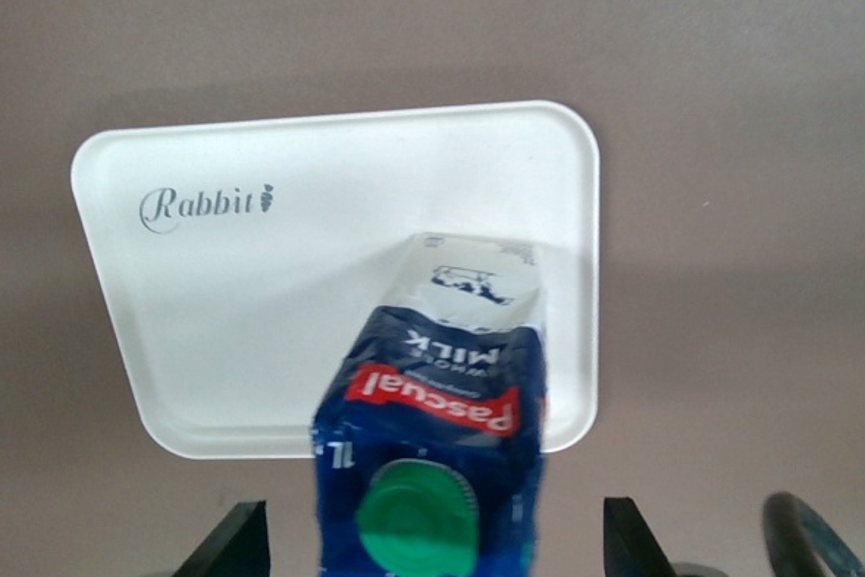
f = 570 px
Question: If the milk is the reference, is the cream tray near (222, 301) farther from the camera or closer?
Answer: Farther

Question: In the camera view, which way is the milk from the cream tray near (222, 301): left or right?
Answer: Right

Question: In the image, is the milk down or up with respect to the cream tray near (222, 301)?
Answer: Down

